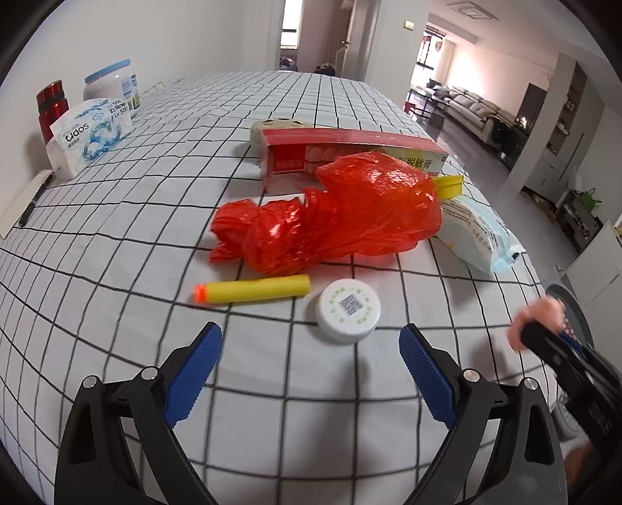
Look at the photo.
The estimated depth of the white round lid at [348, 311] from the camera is 14 cm.
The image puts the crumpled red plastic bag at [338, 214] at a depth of 13 cm.
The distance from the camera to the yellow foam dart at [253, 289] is 14 cm.
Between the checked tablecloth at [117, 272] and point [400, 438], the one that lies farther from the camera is the checked tablecloth at [117, 272].
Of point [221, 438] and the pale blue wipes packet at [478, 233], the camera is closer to point [221, 438].
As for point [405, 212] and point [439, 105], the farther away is point [439, 105].
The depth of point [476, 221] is 16 cm.
